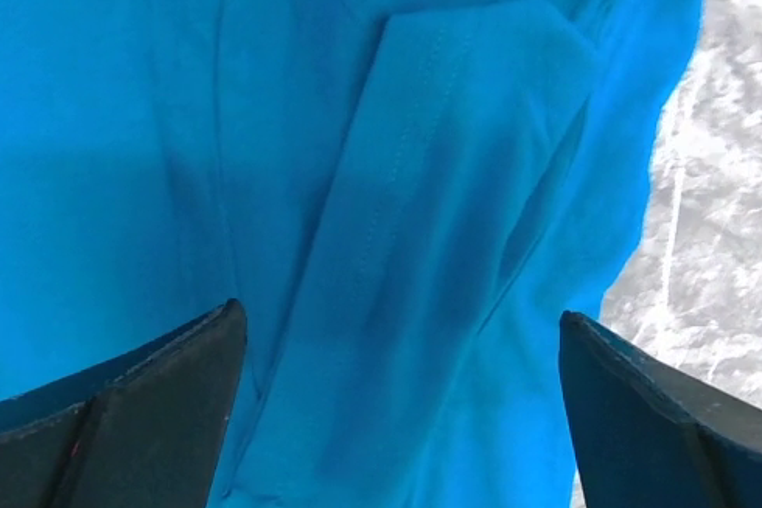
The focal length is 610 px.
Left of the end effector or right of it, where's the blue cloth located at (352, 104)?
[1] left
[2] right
1
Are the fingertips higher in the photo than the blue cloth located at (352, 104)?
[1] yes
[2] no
2
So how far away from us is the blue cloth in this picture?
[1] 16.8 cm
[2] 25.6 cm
1
